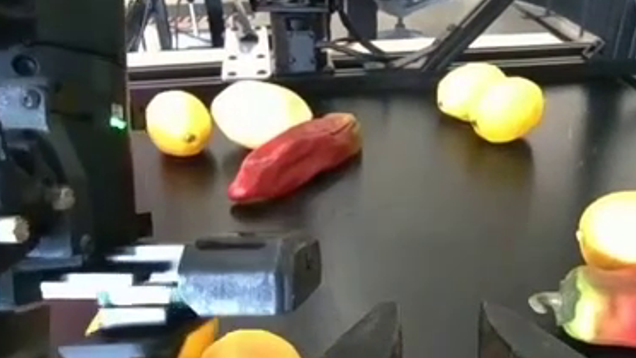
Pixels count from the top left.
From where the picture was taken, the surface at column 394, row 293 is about 32 centimetres away.
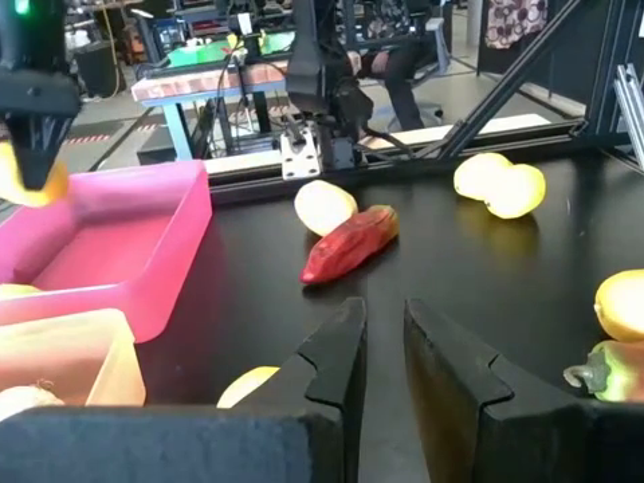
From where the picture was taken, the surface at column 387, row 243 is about 45 centimetres away.
